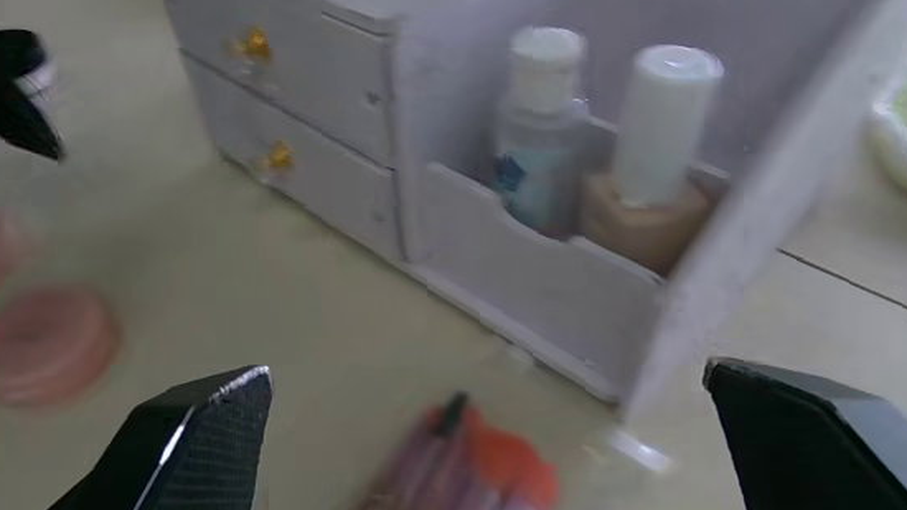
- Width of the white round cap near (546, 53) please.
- 2.2 cm
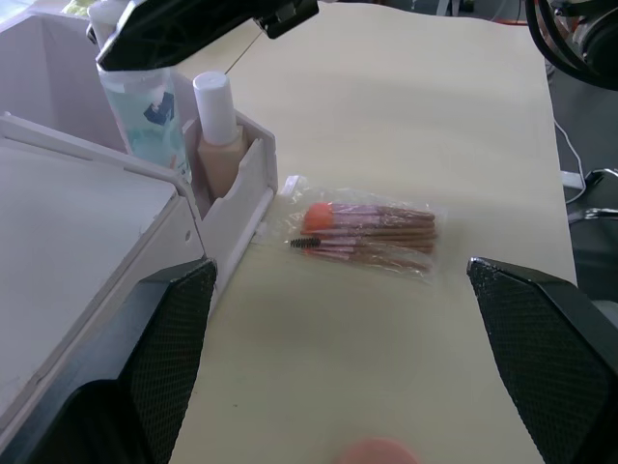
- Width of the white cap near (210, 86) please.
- 2.3 cm
